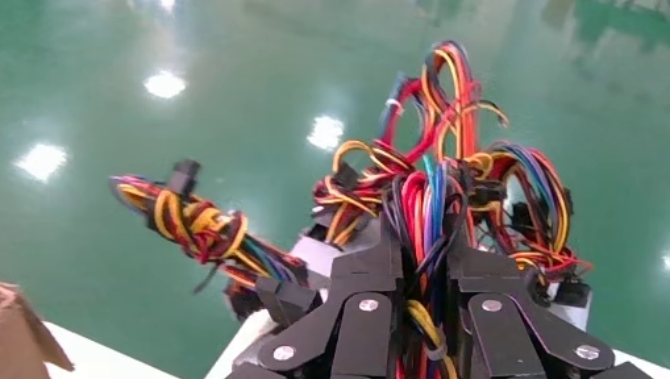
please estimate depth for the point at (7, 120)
192.3 centimeters
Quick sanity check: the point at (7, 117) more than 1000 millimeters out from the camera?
yes
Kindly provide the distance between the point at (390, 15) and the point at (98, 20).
132.2 centimeters
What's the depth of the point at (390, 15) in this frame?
289.1 centimeters
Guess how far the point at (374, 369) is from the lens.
9.4 centimeters
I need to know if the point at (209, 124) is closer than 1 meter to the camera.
no
